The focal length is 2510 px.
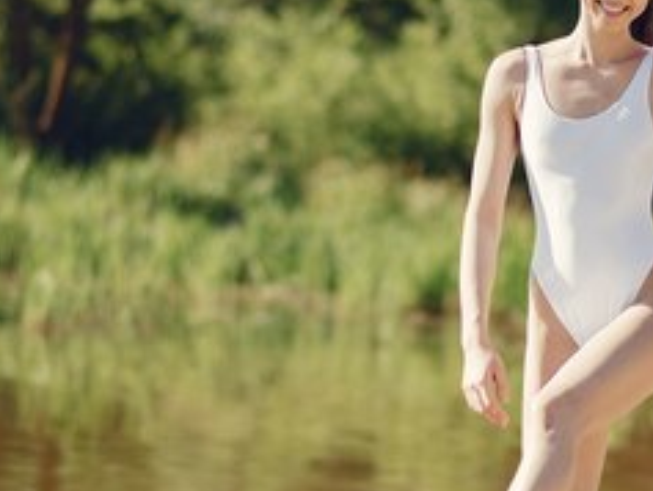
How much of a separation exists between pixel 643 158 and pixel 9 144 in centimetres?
2670

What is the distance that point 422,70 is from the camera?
38705mm

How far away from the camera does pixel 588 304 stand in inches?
227

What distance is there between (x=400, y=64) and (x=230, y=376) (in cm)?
2323

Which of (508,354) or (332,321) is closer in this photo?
(508,354)

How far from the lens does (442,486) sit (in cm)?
1143

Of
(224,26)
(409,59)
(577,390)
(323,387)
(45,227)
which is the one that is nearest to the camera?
(577,390)

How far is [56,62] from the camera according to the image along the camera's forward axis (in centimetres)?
3856

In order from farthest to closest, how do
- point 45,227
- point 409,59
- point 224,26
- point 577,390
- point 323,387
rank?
point 224,26 → point 409,59 → point 45,227 → point 323,387 → point 577,390

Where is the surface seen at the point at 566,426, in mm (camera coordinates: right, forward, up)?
(529, 5514, -398)

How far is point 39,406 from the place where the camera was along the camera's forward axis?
557 inches

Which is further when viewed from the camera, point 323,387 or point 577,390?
point 323,387

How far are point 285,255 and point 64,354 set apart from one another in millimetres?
7305

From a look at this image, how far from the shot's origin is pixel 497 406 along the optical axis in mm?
5725

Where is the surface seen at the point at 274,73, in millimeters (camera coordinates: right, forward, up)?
(-860, 41521, 2839)

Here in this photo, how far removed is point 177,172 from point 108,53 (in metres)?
8.69

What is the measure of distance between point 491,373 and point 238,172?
1153 inches

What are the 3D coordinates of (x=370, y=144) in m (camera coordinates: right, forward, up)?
(0.67, 38.29, 1.53)

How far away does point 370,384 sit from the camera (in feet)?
53.8

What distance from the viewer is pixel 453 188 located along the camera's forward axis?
1401 inches

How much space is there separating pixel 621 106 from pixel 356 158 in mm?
32464

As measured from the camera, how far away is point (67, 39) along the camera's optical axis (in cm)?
3793

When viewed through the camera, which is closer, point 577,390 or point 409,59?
point 577,390
